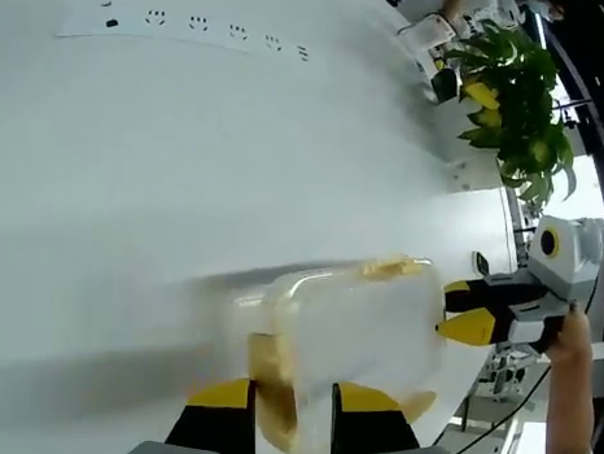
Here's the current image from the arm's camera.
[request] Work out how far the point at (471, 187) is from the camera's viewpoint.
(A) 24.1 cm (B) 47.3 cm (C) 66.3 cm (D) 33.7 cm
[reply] (B)
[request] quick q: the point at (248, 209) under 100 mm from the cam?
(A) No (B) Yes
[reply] (A)
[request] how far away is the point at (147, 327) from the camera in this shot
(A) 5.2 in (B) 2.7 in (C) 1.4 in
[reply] (A)
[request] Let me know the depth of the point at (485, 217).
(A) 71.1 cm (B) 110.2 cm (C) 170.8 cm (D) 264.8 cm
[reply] (A)
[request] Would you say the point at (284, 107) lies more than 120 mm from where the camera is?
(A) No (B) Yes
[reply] (B)
